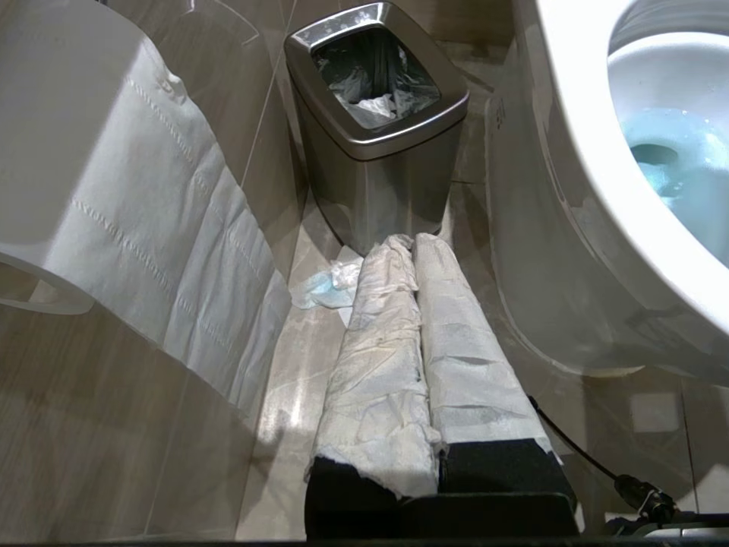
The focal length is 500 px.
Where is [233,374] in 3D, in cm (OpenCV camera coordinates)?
(-8.2, 6.4, 31.6)

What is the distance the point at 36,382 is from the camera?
262 millimetres

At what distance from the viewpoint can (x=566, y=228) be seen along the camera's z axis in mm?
439

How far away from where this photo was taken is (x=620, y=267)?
375mm

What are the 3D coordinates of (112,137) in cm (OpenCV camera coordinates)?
(-8.7, -4.8, 17.4)

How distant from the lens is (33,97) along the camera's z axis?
0.537 ft

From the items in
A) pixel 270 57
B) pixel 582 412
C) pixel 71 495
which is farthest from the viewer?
pixel 582 412

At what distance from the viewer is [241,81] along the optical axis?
51.6cm

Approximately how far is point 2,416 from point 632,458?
735mm

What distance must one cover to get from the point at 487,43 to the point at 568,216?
0.89 meters

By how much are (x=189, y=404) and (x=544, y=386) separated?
1.699ft

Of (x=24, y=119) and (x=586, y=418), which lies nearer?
(x=24, y=119)

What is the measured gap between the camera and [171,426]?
0.42m

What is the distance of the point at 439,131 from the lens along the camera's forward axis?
587mm

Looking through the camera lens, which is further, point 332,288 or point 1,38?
point 332,288

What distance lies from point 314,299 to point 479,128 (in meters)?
0.47

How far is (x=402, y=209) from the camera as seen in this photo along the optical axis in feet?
2.25

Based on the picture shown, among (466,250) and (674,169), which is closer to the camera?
(674,169)

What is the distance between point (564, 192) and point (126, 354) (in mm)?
361

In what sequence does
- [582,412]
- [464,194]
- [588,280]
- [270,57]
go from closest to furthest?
[588,280] → [270,57] → [582,412] → [464,194]

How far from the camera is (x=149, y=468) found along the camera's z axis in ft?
1.29

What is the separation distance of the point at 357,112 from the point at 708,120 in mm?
418

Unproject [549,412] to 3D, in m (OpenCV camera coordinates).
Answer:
(0.269, 0.200, 0.719)
